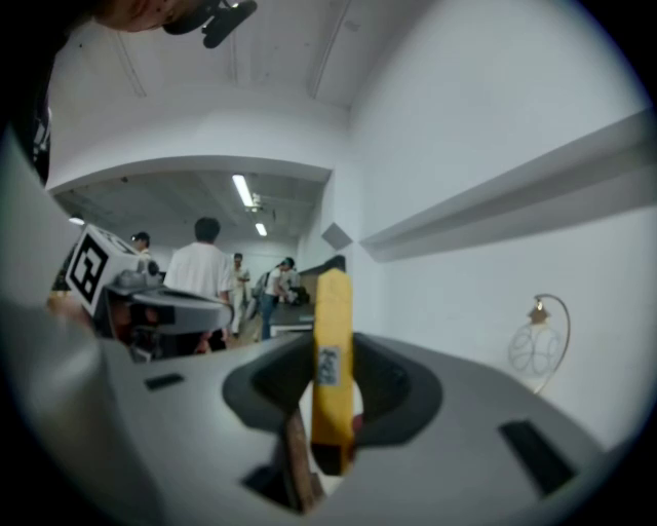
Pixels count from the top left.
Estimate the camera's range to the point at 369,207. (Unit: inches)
38.8 inches
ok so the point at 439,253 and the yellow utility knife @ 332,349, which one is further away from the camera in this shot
the point at 439,253
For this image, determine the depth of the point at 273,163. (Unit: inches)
45.5 inches
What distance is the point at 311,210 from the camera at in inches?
152.6 inches
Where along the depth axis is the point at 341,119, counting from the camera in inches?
53.8 inches
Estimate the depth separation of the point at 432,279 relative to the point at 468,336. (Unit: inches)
8.4 inches
